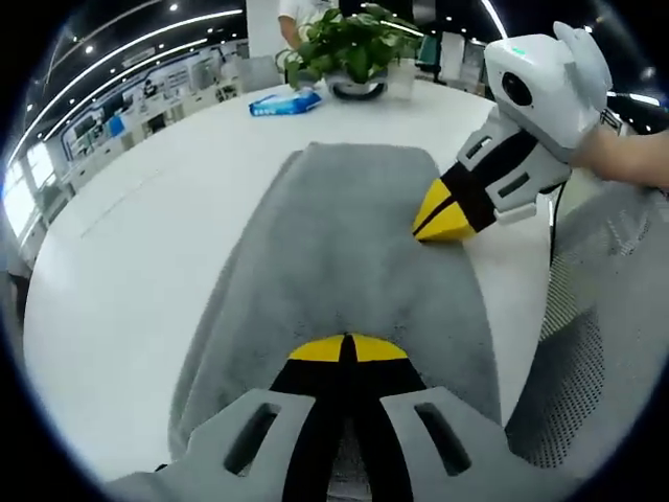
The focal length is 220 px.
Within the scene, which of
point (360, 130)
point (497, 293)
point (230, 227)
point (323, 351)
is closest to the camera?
point (323, 351)

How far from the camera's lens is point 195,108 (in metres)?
1.713

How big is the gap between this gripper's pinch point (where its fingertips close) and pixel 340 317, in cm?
0.8

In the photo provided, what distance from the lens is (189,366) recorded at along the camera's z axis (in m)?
0.104

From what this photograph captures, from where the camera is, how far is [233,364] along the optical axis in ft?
0.347

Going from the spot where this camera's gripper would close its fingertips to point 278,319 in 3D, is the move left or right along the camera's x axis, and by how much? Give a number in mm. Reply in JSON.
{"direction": "left", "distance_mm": 37}

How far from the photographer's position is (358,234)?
0.176 metres

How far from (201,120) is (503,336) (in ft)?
2.884

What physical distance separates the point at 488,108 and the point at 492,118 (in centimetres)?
105.9

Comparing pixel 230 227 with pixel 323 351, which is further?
pixel 230 227

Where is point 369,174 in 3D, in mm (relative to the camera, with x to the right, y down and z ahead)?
(29, -77, 237)

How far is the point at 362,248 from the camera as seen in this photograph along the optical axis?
16.7 cm

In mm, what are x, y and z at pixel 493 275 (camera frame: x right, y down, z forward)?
(129, 27, 156)

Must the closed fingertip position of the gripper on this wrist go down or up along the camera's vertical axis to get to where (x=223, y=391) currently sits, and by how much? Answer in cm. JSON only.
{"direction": "down", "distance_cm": 3.5}

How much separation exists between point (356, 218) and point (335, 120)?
317 mm

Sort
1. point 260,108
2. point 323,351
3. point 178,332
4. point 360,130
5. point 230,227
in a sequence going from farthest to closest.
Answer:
point 260,108, point 360,130, point 230,227, point 178,332, point 323,351

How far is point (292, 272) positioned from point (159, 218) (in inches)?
8.55

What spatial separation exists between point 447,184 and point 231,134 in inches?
17.43

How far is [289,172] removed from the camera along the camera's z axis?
24.6cm

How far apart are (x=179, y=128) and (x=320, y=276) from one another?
818mm

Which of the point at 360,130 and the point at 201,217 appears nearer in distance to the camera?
the point at 201,217

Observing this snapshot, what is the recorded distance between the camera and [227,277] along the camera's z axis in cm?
15.3

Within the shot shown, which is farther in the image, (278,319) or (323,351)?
(278,319)

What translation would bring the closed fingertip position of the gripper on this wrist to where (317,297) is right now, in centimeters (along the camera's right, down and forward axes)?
(-1.4, -1.6, 1.4)

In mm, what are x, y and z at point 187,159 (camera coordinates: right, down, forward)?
(-299, -162, 326)

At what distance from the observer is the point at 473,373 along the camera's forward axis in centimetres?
10.0

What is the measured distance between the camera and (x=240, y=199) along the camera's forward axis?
0.226 meters
